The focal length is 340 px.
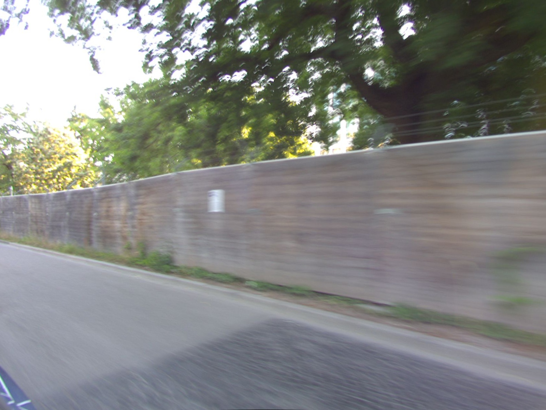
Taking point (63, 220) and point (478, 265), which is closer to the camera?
point (478, 265)

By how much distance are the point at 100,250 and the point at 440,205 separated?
961 cm

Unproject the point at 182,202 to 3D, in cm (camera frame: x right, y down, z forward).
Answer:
(-199, -6, 740)

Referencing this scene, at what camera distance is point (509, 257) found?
12.1 feet

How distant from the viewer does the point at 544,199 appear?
3533 millimetres

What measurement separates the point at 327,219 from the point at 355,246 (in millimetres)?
588

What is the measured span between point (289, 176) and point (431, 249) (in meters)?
2.35

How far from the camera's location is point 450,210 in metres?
4.06

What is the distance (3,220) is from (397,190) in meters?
21.2

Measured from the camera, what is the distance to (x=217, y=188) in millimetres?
6674

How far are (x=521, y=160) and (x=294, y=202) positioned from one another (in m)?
2.95

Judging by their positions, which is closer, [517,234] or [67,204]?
[517,234]

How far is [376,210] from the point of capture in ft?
15.3

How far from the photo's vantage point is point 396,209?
4483 mm

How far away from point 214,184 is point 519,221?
488cm

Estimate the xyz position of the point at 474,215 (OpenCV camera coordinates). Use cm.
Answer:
(228, 12, 390)

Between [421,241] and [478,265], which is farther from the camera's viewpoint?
[421,241]

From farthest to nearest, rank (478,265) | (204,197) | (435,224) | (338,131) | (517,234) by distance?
1. (338,131)
2. (204,197)
3. (435,224)
4. (478,265)
5. (517,234)

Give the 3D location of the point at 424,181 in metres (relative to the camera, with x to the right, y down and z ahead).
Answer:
(1.87, -0.28, 4.24)

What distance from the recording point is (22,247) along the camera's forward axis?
45.1ft

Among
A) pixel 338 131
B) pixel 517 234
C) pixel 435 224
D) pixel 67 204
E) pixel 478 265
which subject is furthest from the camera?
pixel 338 131

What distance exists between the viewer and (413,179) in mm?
4342

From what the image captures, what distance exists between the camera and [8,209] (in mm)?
17529
